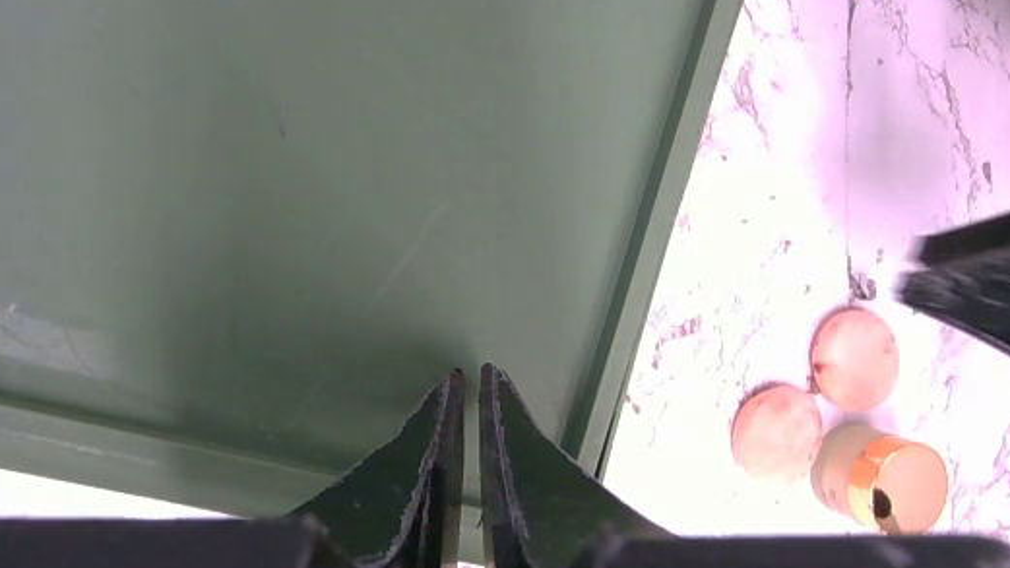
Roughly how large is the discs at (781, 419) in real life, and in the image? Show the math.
Physical size ≈ 5.8 cm
Edges: (757, 478), (795, 387)
Size in the image = √((795 − 757)² + (478 − 387)²) = 99 px
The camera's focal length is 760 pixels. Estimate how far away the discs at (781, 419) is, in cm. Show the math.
Distance = focal length × physical size / size in the image = 760 × 5.8 / 99 = 44.5 cm
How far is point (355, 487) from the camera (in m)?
0.092
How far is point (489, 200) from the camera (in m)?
0.151
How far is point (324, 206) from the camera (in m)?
0.141
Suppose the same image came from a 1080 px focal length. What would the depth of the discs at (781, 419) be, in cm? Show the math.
Distance = focal length × physical size / size in the image = 1080 × 5.8 / 99 = 63.3 cm
